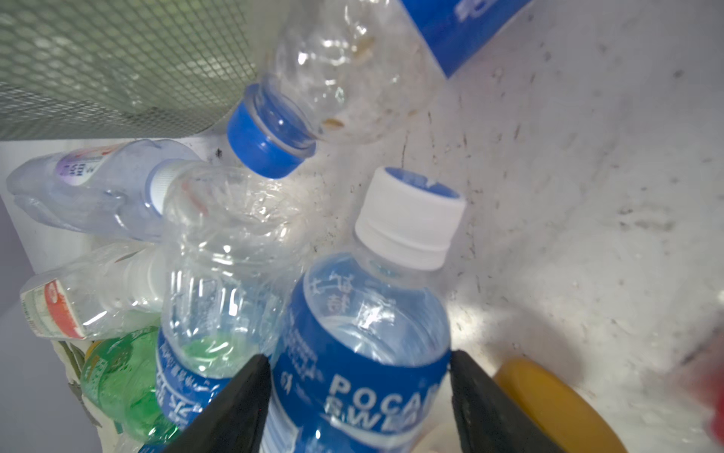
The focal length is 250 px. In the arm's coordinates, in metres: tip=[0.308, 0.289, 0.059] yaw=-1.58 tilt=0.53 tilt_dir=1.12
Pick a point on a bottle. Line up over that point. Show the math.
Bottle: at (360, 357)
Where the gripper would land: (354, 364)
Offset right in the image ≈ 0.010 m
Offset up in the image ≈ 0.018 m
Image right, in the arm's axes = (cos(yaw), sin(yaw)) = (cos(-1.58), sin(-1.58)) = (-0.009, -1.000)
Image up, in the arm's axes = (-sin(yaw), cos(yaw)) = (1.000, -0.009)
Move = offset right × image right + offset up × image up = 0.010 × (-0.009, -1.000) + 0.018 × (1.000, -0.009) = (0.018, -0.010) m
Target = tip + move = (0.308, 0.289) + (0.018, -0.010) = (0.326, 0.279) m
Length of the move = √(0.018² + (-0.010)²) = 0.021 m
Lined up already (within 0.02 m)? 0.021 ≥ 0.02, so no
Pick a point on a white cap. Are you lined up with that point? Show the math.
White cap: at (172, 167)
Where the gripper would land: (354, 364)
Offset right in the image ≈ -0.113 m
Offset up in the image ≈ 0.064 m
Image right, in the arm's axes = (cos(yaw), sin(yaw)) = (cos(-1.58), sin(-1.58)) = (-0.009, -1.000)
Image up, in the arm's axes = (-sin(yaw), cos(yaw)) = (1.000, -0.009)
Move = offset right × image right + offset up × image up = -0.113 × (-0.009, -1.000) + 0.064 × (1.000, -0.009) = (0.065, 0.112) m
Target = tip + move = (0.308, 0.289) + (0.065, 0.112) = (0.373, 0.401) m
Length of the move = √(0.065² + 0.112²) = 0.129 m
Lined up (within 0.02 m)? 0.129 ≥ 0.02, so no
